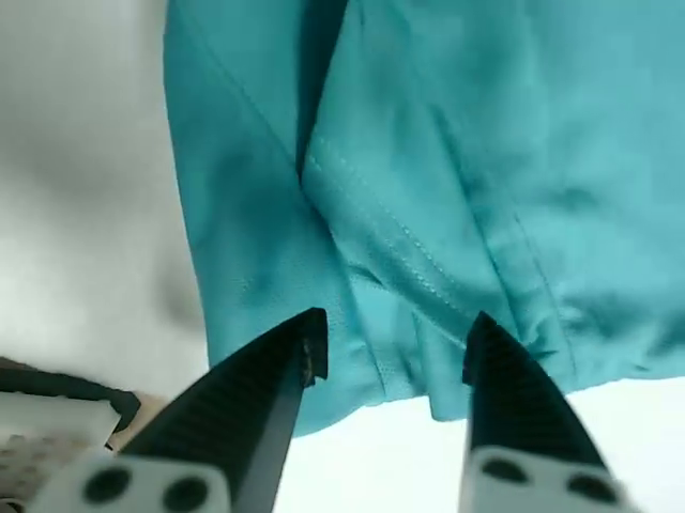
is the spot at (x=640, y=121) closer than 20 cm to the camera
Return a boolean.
True

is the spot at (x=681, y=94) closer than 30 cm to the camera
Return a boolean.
True

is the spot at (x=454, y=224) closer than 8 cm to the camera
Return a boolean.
False

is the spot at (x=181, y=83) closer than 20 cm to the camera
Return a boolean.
True

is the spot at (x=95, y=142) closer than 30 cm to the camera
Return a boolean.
True

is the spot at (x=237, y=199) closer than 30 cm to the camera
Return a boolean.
True

